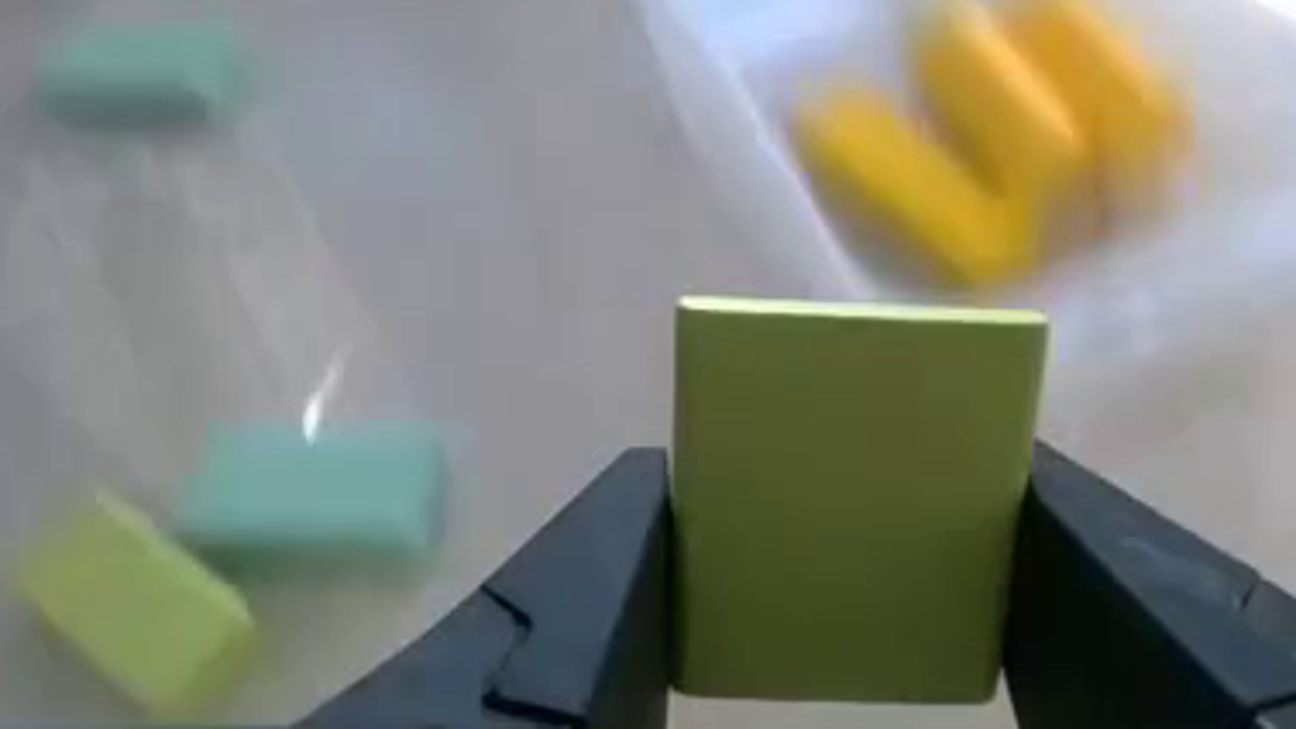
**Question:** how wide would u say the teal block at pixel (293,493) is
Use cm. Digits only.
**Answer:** 3.0

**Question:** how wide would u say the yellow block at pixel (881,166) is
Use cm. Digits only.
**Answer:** 2.7

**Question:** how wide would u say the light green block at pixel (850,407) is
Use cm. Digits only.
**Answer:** 2.9

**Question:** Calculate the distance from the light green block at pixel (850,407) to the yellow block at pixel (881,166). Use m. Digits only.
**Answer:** 0.228

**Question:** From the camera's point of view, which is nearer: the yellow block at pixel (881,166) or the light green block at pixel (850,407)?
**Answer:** light green block

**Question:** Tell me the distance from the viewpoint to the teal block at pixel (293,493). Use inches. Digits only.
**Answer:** 10.8

